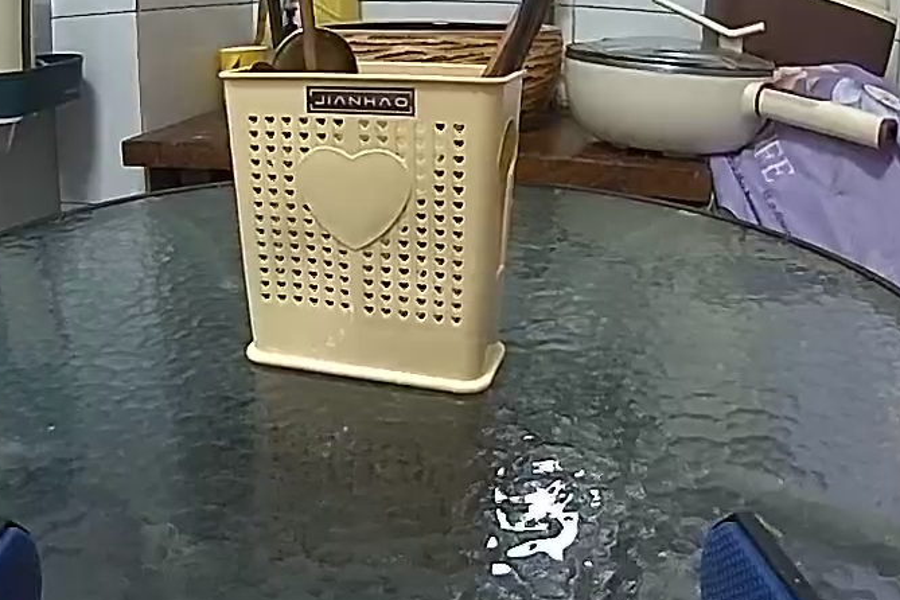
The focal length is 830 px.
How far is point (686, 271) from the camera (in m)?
0.596
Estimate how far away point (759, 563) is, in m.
0.097
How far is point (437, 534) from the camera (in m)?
0.307
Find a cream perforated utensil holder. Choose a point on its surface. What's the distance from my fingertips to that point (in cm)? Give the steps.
Where the fingertips would meet: at (372, 510), depth ~ 12.9 cm
Cream perforated utensil holder: at (378, 249), depth ~ 40.2 cm
Forward = object depth - fingertip depth = 40.2 - 12.9 = 27.3 cm
Right of the fingertips ~ 0.5 cm
Down from the fingertips ~ -5.2 cm
Distance = sqrt(forward**2 + right**2 + down**2) = sqrt(27.3**2 + 0.5**2 + (-5.2)**2) = 27.8 cm
